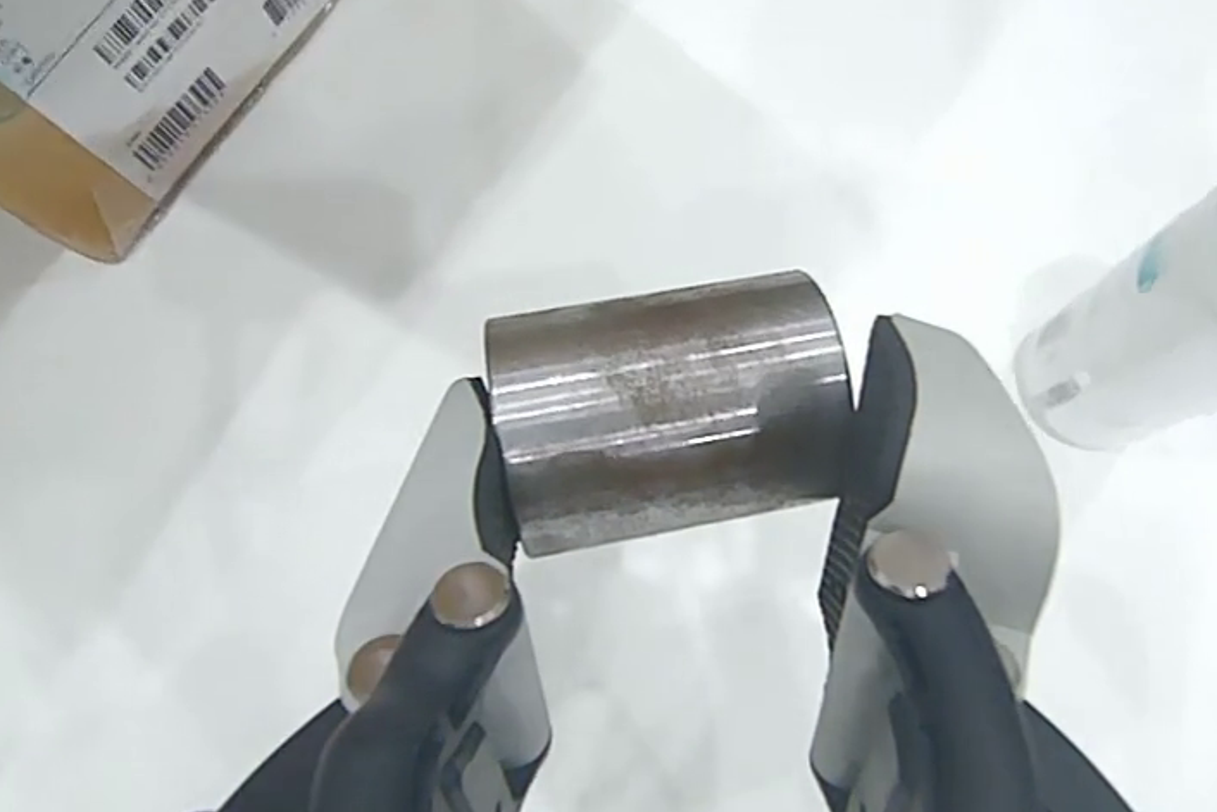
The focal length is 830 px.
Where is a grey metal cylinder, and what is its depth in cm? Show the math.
Location: (649, 414)
Opposite edges: (499, 441), (846, 373)
Size in the image = √((846 − 499)² + (441 − 373)²) = 354 px
True size ≈ 4.6 cm
Depth = focal length × true size / size in the image = 830 × 4.6 / 354 = 10.8 cm
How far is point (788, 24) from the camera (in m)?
0.247
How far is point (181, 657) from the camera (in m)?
0.209
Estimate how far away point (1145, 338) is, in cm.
16.4
